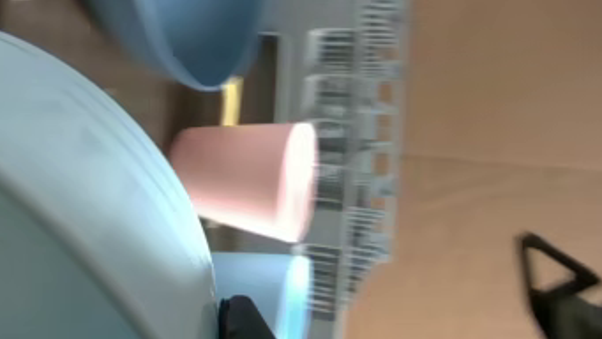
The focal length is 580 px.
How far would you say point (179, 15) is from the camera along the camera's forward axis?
1.138 feet

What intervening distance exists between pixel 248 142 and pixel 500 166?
2.676 ft

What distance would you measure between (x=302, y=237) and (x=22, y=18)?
1.102 ft

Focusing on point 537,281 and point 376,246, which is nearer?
point 537,281

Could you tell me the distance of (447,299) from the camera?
111.6 cm

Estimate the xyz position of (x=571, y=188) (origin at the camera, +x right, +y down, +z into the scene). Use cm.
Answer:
(44.4, 2.7, 104.8)

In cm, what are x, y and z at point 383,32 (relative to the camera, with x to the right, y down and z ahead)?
(11.1, -18.9, 80.4)

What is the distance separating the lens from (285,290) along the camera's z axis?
37.0 cm

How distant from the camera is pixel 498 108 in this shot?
106.1 cm

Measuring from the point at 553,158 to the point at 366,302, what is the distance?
1.380 feet

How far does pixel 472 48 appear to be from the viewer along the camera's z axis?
41.79 inches

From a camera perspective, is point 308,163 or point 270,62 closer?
point 308,163

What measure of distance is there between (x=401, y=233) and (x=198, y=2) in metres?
0.836

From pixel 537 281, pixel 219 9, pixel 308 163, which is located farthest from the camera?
pixel 537 281

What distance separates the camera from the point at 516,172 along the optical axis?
106.6 centimetres

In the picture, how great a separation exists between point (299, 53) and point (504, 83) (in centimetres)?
65.1

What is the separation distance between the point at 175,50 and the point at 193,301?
0.271m

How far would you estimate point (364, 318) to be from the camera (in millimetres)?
1158

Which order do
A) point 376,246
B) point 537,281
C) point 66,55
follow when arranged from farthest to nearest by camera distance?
point 376,246
point 537,281
point 66,55

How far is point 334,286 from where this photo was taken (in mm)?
516

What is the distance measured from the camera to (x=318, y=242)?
0.512 metres

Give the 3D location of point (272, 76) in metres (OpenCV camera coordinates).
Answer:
(-0.026, -0.083, 0.512)

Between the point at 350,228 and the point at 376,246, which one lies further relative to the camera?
the point at 376,246
